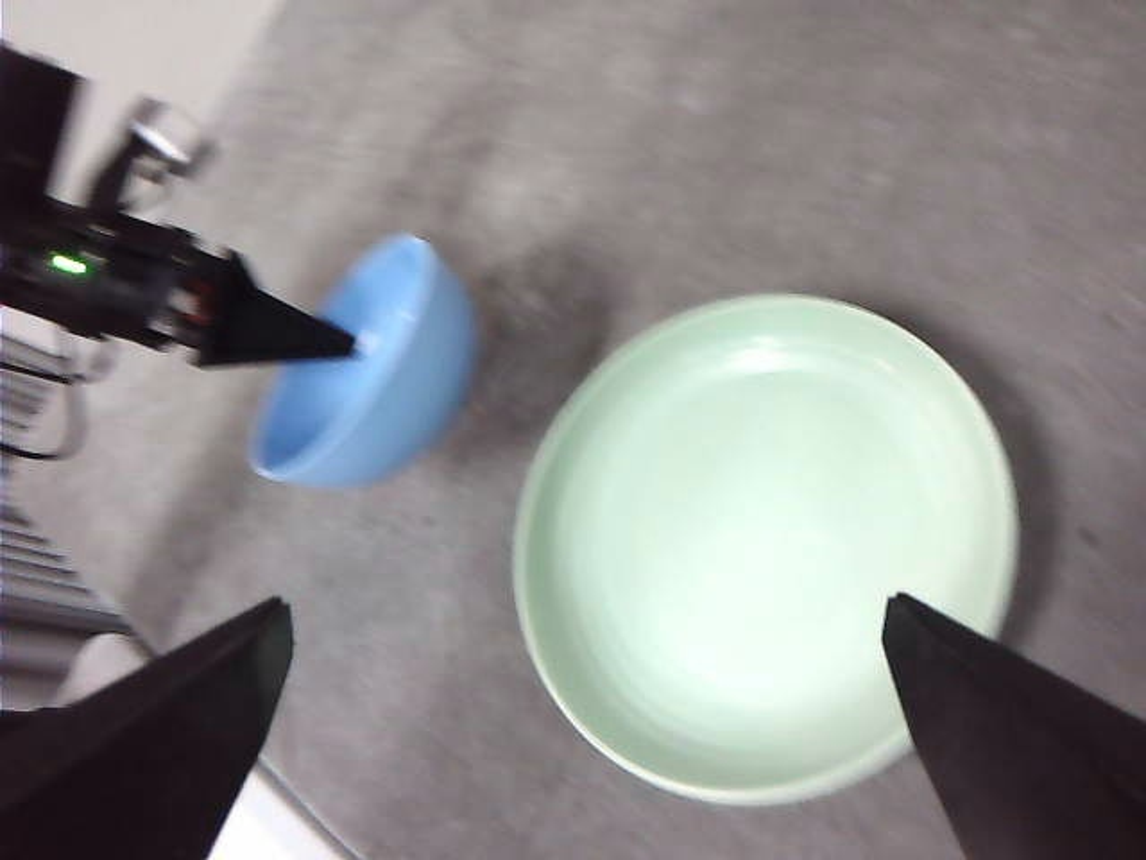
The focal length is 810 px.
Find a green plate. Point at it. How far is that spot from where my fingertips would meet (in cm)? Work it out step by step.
Where the fingertips would meet: pixel (593, 621), depth ≈ 12.3 cm
Green plate: pixel (778, 464), depth ≈ 33.6 cm
Ahead = object depth - fingertip depth = 33.6 - 12.3 = 21.3 cm
Right of the fingertips ≈ 7.8 cm
Down from the fingertips ≈ -1.4 cm
Distance = sqrt(ahead^2 + right^2 + down^2) = sqrt(21.3^2 + 7.8^2 + (-1.4)^2) = 22.7 cm
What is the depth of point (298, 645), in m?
0.45
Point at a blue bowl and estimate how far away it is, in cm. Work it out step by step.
Location: (419, 309)
Edge pixels: (307, 485), (448, 271)
Span in pixels = sqrt((448 - 307)^2 + (485 - 271)^2) = 256 px
Actual span ≈ 11.8 cm
Depth = focal length * actual span / span in pixels = 810 * 11.8 / 256 = 37.3 cm
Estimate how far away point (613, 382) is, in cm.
36.7
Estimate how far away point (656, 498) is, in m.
0.36
